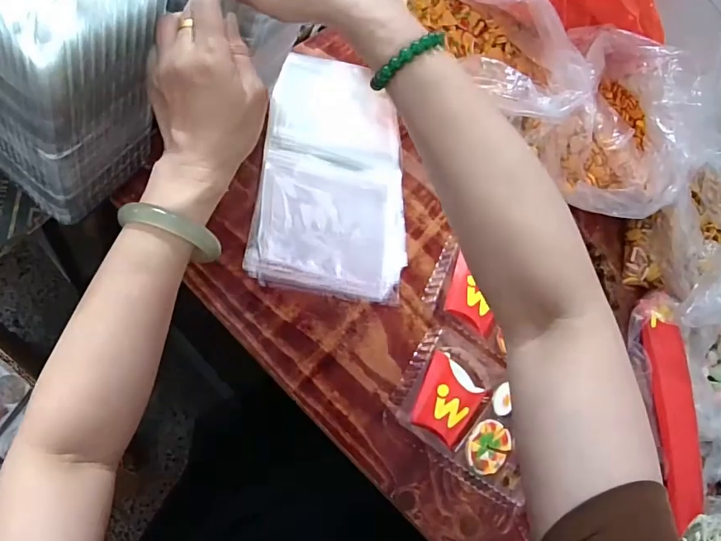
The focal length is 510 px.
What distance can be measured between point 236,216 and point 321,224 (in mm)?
89

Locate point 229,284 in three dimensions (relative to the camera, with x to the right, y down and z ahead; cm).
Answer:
(-12.5, 1.3, 47.3)

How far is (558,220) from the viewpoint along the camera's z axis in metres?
0.27

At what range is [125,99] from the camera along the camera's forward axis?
1.117 feet

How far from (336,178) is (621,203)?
0.37 metres

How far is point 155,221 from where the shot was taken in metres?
0.30

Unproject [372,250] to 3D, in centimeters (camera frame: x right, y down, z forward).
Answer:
(1.3, -2.1, 53.4)

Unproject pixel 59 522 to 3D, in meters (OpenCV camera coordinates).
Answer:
(-0.151, 0.141, 0.212)

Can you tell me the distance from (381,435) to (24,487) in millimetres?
334

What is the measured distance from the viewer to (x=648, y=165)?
573 mm

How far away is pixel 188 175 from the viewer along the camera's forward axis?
30.0 centimetres

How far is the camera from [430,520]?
471 mm

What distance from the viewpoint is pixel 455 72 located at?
0.27m

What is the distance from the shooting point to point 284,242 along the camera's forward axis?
1.652 feet

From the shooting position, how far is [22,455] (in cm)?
23.8
